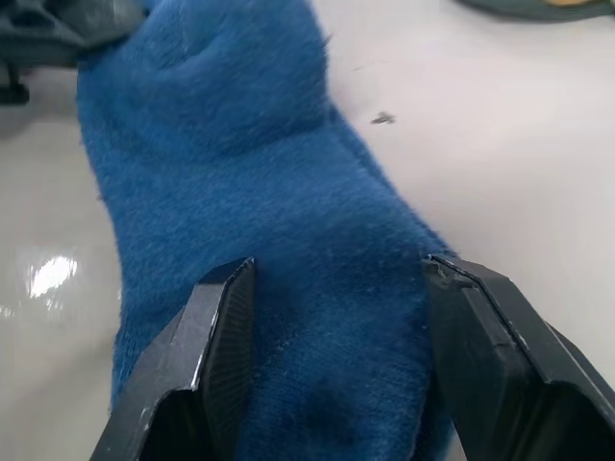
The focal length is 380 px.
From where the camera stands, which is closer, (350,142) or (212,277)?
(212,277)

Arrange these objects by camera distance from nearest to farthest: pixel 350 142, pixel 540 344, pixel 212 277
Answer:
pixel 540 344 → pixel 212 277 → pixel 350 142

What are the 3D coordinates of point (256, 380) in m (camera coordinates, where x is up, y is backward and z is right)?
(-0.036, -0.090, -0.011)

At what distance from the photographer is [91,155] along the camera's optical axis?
13.2 cm

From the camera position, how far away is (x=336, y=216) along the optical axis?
105 mm

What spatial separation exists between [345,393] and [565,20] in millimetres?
200

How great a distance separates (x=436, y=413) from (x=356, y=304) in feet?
0.099

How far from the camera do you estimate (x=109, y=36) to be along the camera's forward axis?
13.5 cm

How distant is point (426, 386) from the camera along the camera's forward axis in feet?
0.281

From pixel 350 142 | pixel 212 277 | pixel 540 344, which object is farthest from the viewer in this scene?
pixel 350 142

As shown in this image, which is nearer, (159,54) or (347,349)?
(347,349)

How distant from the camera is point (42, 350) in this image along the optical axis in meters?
0.104

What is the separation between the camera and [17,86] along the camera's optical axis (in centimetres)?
15.3

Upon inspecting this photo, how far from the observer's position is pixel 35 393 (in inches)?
3.86

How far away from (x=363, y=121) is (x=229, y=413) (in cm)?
10.9

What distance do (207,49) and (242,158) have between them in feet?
0.123

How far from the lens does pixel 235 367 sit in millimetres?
76

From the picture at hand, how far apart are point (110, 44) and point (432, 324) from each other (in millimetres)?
143

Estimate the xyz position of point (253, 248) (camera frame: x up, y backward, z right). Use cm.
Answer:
(-0.5, -10.6, -1.4)

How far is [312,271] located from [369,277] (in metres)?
0.015

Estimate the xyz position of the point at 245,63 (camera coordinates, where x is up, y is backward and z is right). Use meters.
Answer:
(0.052, -0.119, -0.018)

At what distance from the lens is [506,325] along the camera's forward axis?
0.218 feet

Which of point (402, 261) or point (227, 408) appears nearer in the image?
point (227, 408)
